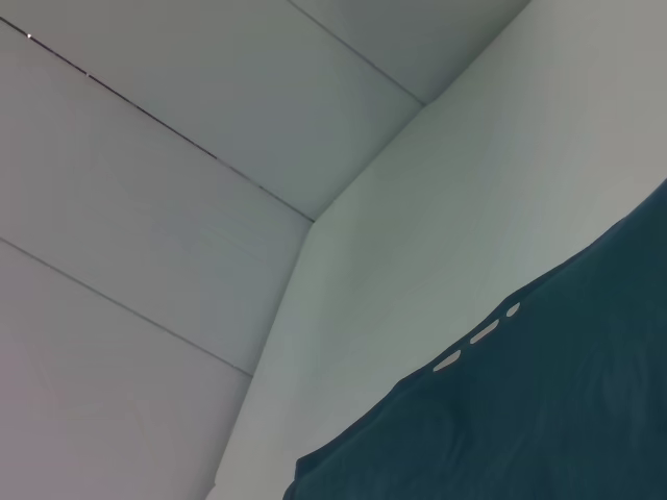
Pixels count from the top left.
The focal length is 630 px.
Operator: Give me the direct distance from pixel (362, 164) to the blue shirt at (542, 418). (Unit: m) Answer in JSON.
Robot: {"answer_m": 0.827}
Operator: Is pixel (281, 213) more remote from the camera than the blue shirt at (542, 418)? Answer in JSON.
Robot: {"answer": true}
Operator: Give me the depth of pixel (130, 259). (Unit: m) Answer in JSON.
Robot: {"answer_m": 1.042}
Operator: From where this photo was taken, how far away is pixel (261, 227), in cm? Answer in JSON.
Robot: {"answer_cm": 123.1}
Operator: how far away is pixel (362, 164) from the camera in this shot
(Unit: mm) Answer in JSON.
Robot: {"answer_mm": 1175}
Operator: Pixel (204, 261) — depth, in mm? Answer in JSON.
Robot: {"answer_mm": 1123}
